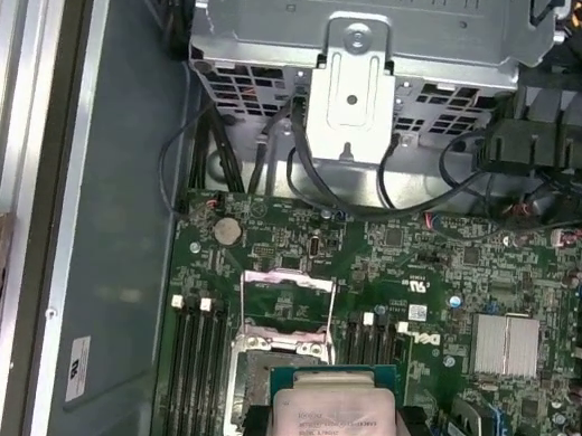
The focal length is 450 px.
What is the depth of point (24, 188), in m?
0.359
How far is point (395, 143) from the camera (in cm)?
33.6
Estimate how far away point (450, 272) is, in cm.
32.7
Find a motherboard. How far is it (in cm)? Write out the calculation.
Location: (282, 282)
Edges: (164, 326), (577, 363)
Span in pixels = sqrt((577 - 164)^2 + (363 - 326)^2) = 415 px
True span ≈ 30.3 cm
Distance from the camera = focal length * true span / span in pixels = 450 * 30.3 / 415 = 32.9 cm
